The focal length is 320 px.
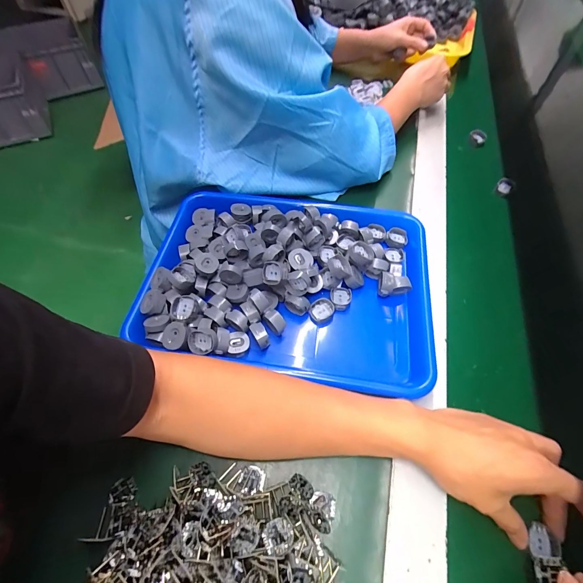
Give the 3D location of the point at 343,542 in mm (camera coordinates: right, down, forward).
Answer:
(45, 216, 273)

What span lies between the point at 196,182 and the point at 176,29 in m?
0.172

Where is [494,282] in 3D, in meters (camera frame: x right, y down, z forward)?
(0.272, -0.012, 0.424)

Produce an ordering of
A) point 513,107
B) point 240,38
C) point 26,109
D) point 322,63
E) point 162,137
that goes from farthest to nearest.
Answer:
point 26,109 → point 513,107 → point 162,137 → point 322,63 → point 240,38

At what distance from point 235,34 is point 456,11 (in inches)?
27.93

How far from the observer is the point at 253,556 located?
245 millimetres

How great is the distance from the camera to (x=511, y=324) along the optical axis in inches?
15.29

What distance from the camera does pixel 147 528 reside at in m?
0.259

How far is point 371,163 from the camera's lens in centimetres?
45.0

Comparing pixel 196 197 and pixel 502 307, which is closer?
pixel 502 307

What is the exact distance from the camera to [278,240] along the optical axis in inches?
15.06

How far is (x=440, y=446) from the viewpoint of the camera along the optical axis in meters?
0.259

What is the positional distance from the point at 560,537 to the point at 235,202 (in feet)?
1.600

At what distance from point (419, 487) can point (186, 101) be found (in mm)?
510

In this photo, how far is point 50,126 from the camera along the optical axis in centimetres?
161.5

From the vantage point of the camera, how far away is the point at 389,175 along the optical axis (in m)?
0.510

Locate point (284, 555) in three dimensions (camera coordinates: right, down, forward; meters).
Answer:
(-0.006, 0.207, 0.249)

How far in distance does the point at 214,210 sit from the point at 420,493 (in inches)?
15.63

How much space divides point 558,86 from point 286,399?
1389mm

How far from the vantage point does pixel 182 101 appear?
41.7 centimetres

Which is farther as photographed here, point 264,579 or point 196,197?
point 196,197

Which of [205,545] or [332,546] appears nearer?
[205,545]

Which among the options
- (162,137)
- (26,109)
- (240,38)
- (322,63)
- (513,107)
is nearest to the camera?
(240,38)
